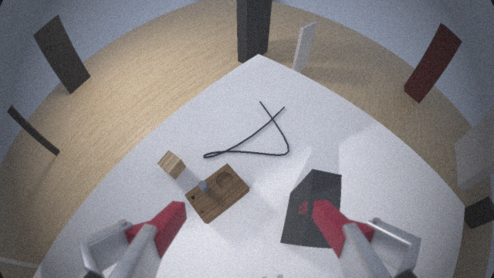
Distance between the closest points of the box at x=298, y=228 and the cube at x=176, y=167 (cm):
16.9
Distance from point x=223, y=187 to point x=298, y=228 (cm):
12.0
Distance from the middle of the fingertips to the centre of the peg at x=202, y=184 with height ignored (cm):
7.5
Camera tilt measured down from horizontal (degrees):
58
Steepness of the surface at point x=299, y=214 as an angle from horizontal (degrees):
90
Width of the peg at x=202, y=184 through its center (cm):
1.1
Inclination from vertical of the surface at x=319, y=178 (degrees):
90
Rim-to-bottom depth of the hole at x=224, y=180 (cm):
0.4
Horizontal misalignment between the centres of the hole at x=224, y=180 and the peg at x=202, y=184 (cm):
2.9
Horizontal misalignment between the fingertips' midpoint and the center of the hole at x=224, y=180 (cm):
6.9
